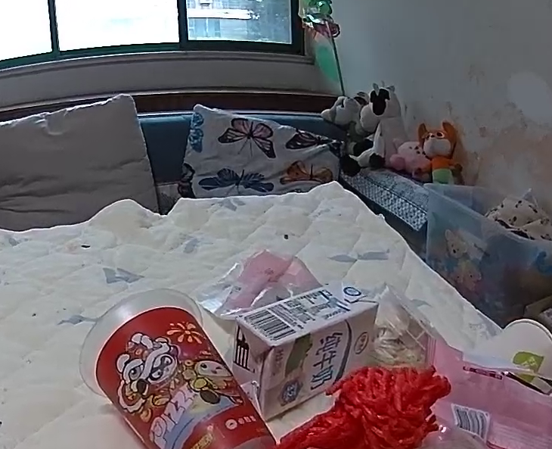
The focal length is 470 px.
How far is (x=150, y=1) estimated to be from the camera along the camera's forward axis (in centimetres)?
234.1

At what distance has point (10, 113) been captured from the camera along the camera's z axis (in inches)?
73.60

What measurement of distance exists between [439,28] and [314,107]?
0.839m

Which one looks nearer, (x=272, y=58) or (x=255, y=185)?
(x=255, y=185)

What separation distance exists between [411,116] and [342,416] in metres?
1.751

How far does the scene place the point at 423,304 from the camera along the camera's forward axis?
487mm

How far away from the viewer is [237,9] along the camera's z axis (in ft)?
8.244

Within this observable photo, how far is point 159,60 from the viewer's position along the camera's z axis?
229.9 centimetres

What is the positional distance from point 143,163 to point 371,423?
1540mm

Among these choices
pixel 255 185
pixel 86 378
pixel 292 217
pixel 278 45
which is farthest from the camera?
pixel 278 45

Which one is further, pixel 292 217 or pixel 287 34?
pixel 287 34

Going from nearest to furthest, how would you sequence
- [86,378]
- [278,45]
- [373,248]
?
[86,378] → [373,248] → [278,45]

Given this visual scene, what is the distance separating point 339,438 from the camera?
22.6cm

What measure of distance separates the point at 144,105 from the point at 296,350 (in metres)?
1.894

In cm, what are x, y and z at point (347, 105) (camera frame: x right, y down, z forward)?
(31.8, -50.7, 192.3)

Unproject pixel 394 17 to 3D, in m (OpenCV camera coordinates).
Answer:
(0.544, -0.894, 1.808)

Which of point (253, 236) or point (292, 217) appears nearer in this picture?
point (253, 236)

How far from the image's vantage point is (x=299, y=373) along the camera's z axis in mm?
300

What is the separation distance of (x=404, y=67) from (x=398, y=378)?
1.827m

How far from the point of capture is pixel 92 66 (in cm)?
218.7

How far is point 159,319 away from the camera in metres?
0.265

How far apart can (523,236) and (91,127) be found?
1391 mm

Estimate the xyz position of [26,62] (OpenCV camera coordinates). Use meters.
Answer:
(-1.244, -0.962, 2.178)
